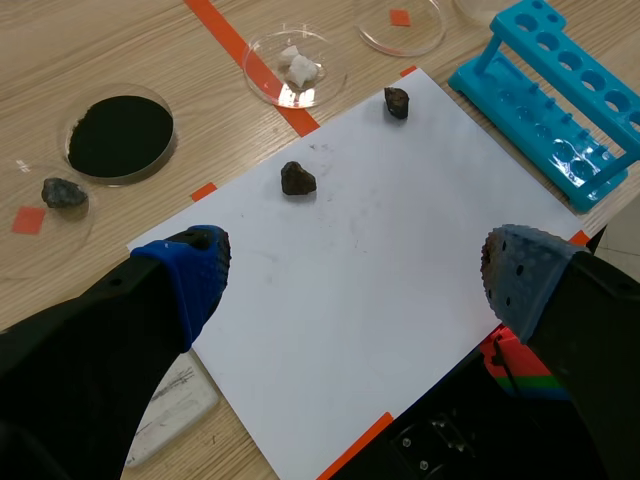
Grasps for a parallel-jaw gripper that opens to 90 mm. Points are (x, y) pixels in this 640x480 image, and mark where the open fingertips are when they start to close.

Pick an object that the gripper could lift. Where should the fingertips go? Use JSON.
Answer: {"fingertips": [[368, 100], [418, 116]]}

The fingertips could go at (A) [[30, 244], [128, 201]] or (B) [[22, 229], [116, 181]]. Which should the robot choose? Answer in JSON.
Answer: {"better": "B", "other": "misses"}

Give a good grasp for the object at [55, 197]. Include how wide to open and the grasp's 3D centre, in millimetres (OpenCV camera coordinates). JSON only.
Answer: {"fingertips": [[40, 221], [94, 177]], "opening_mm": 47, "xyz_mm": [-188, -36, 287]}

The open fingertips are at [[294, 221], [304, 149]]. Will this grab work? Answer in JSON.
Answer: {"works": true}

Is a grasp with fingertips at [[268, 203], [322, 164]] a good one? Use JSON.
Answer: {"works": true}

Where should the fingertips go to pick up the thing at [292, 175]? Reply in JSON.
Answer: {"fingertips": [[298, 160], [299, 207]]}

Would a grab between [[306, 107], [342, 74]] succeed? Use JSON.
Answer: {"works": false, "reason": "misses"}

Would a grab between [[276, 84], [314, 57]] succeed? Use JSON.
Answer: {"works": true}

